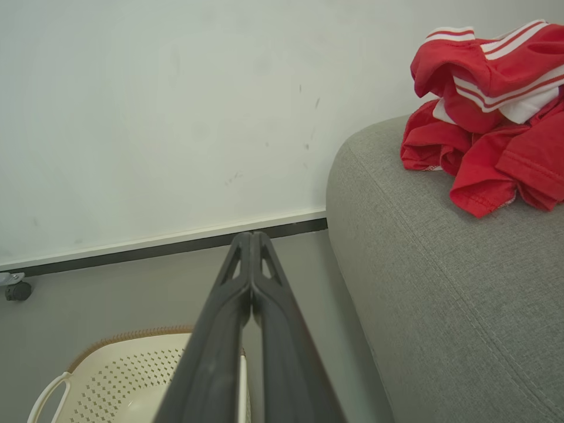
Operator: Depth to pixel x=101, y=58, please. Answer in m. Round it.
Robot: roughly 0.54 meters
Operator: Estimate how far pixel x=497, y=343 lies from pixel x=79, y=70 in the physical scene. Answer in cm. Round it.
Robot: roughly 75 centimeters
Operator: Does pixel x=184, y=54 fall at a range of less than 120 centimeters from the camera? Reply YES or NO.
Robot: YES
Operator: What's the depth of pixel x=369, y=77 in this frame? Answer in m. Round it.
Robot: roughly 0.60 meters
